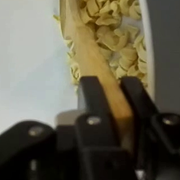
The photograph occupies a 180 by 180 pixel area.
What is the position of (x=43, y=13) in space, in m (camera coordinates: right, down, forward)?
(-0.050, -0.082, 0.426)

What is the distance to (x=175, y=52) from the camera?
0.198 meters

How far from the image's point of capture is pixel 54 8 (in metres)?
0.429

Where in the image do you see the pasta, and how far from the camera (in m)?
(109,1), 0.384 m

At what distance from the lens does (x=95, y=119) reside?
0.427ft

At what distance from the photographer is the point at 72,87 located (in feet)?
1.420

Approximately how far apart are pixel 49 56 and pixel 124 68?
92 millimetres

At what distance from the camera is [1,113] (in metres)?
0.407

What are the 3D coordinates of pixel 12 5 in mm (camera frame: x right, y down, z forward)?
(-80, -87, 409)

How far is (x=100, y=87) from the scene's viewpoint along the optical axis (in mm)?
158

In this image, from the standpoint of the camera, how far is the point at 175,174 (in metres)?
0.113

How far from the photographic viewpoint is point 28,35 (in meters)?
0.424

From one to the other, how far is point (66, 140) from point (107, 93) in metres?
0.041

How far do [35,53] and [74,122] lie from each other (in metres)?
0.298
